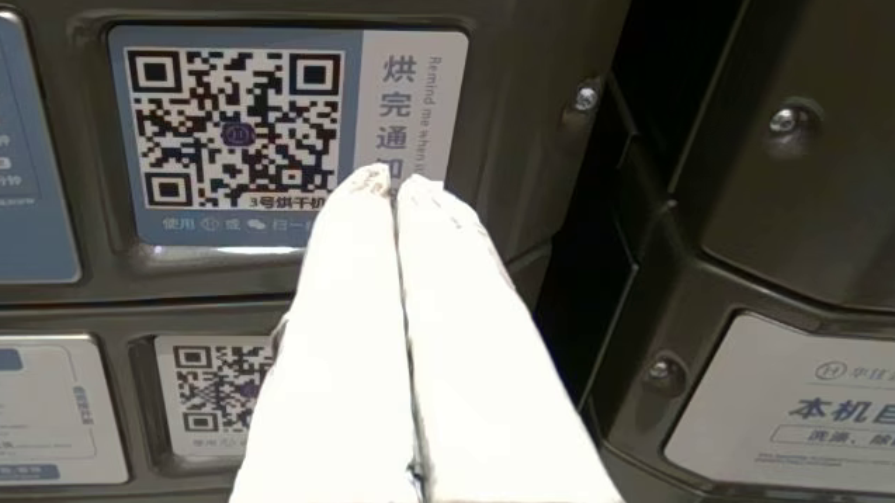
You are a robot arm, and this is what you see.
Question: In the real world, how wide is the QR sticker at (235, 106)?
Options: 4.9 in | 2.4 in
Answer: 2.4 in

Question: Depth of the QR sticker at (235, 106) from the viewer?
Options: 10.5 in | 5.5 in
Answer: 10.5 in

Question: Estimate depth: the QR label at (211, 366).
Options: 7.9 in | 24.8 in | 14.0 in
Answer: 14.0 in

